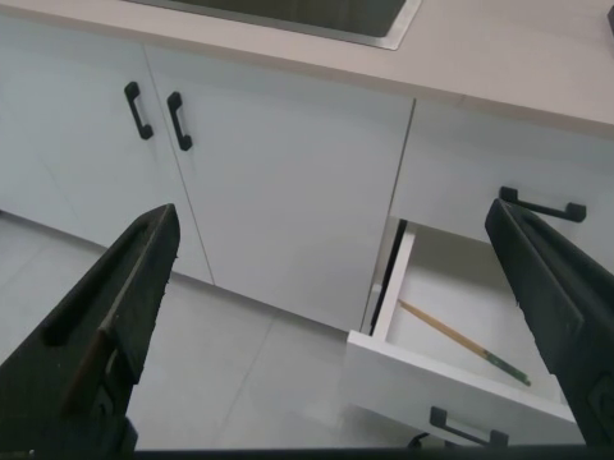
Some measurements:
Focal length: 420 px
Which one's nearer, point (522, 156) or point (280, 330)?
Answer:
point (522, 156)
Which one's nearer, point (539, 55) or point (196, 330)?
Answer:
point (539, 55)
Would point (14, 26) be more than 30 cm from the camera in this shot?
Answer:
yes
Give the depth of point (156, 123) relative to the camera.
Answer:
67.7 cm
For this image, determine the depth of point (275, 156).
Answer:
63.1 cm
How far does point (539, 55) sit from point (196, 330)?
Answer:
91.4 cm
